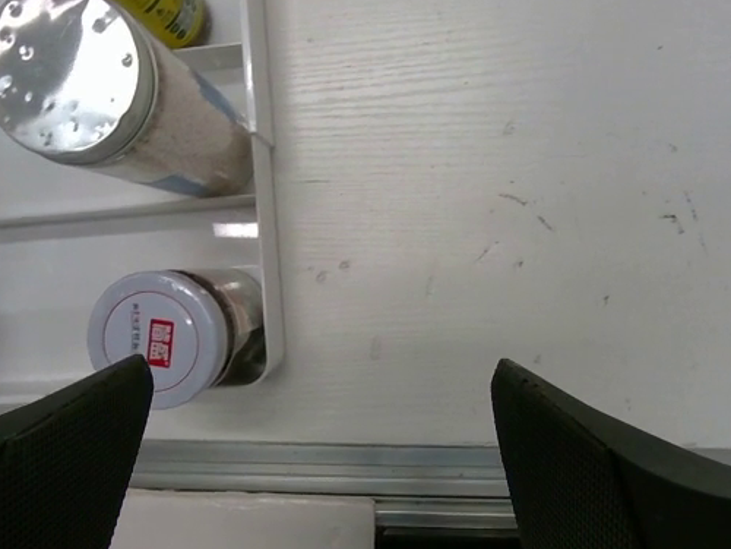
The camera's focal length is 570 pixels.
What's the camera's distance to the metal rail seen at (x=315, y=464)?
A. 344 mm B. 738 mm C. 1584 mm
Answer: A.
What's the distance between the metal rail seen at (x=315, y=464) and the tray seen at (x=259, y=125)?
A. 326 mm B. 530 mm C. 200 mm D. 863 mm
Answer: C.
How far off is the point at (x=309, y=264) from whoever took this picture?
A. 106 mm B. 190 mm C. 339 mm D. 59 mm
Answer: C.
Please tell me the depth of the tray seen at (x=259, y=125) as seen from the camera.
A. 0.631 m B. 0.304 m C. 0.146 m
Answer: B.
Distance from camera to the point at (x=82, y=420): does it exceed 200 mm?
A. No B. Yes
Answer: A.
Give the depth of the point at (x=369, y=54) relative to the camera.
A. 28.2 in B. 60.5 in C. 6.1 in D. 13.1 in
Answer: D.
